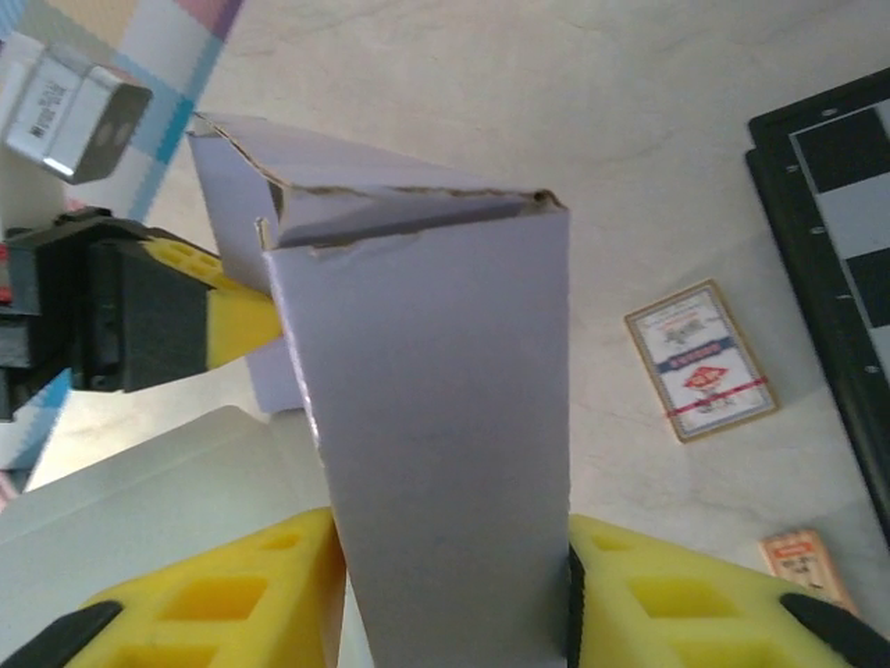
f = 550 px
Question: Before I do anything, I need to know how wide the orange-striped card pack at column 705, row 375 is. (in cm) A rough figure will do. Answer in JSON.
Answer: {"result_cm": 6}

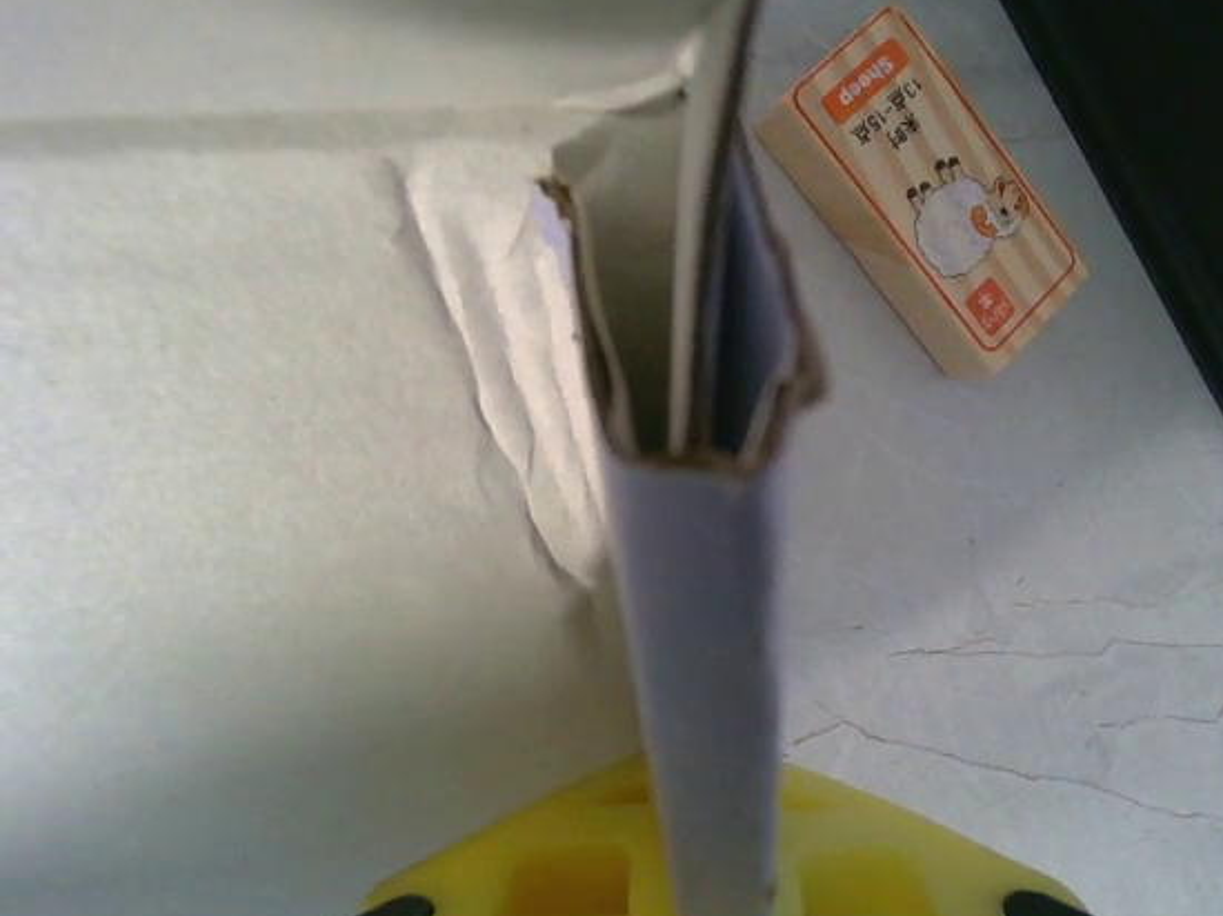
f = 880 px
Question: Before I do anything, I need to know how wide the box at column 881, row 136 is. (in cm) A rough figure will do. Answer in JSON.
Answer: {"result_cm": 3}

